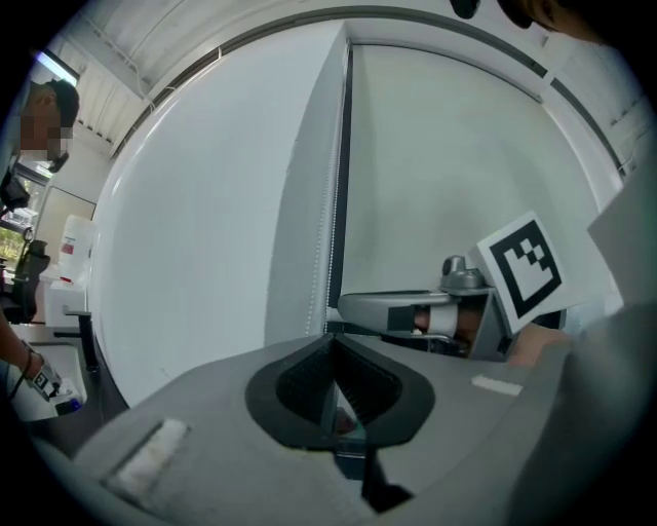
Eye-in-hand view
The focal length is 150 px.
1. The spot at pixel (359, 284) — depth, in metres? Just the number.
0.262
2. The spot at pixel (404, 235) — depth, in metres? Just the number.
0.256
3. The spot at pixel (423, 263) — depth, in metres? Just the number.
0.241
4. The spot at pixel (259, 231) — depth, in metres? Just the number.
0.104
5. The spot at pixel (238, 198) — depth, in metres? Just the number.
0.111
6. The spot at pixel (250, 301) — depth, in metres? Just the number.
0.097
